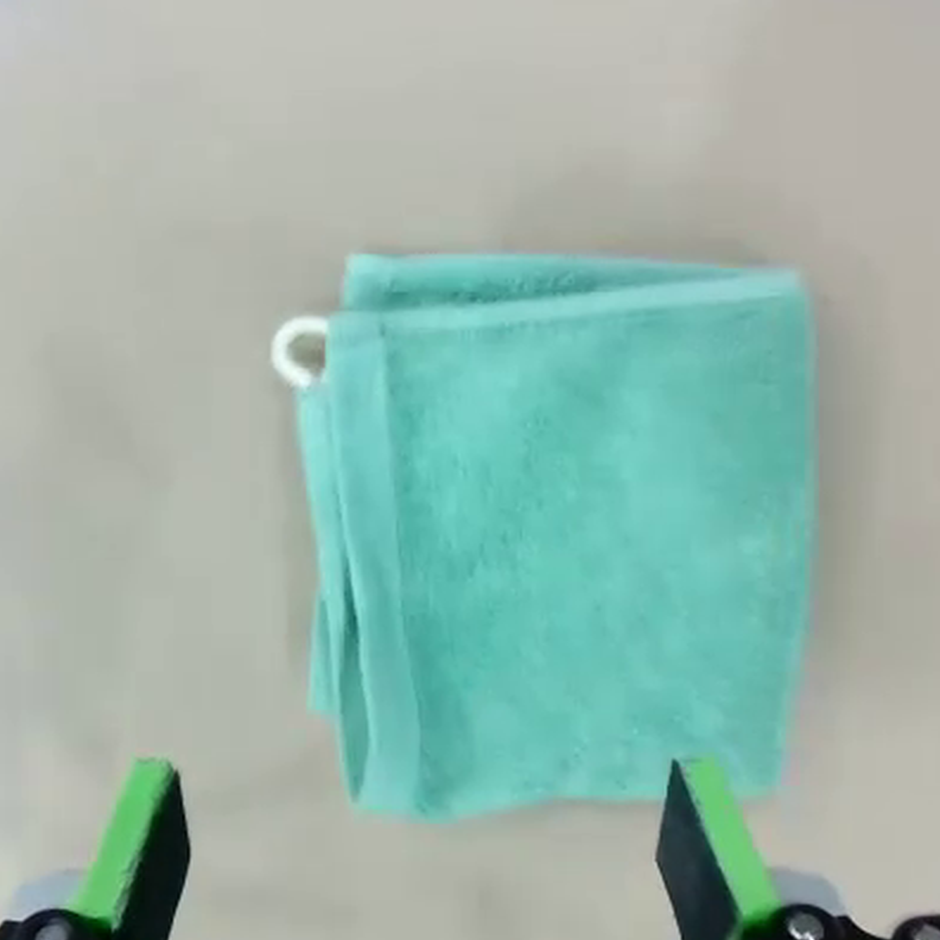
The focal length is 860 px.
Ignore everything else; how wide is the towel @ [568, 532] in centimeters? 18.4 cm.
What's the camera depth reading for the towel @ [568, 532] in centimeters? 30.2 cm.
